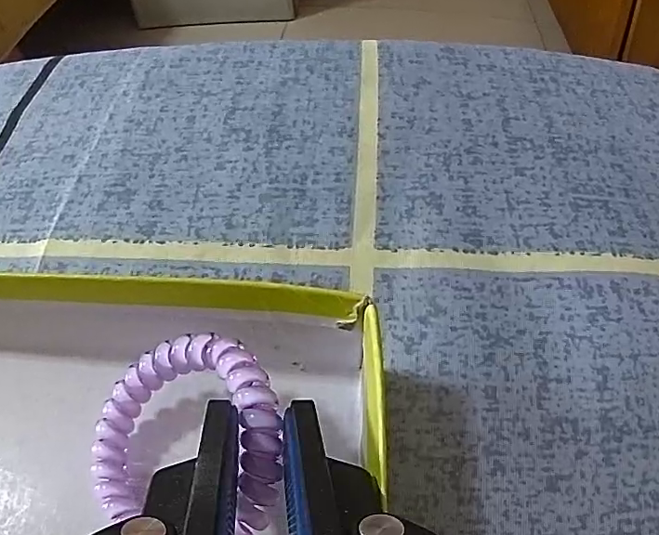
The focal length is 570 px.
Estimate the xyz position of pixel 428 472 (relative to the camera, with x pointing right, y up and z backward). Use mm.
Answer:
(25, -49, -132)

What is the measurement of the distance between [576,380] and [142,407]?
116 mm

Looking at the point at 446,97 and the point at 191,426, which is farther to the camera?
the point at 446,97

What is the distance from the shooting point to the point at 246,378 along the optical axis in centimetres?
12.5

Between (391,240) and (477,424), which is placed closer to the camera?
(477,424)

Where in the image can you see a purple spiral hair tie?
[155, 394]

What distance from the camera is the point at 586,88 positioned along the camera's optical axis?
219 mm

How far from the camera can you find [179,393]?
0.143 metres

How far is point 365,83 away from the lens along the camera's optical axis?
0.221 meters

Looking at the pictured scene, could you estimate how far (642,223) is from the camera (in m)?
0.175

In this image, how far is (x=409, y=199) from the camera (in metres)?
0.183

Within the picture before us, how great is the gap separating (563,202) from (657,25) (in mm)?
824

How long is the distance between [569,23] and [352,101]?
44.83 inches

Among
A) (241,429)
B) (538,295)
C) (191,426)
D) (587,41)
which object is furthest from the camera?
(587,41)

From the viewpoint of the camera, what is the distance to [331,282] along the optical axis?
166mm

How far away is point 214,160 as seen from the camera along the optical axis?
19.7 cm

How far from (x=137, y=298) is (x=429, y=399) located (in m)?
0.078

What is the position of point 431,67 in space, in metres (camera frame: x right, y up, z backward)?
(0.044, 0.083, -0.227)
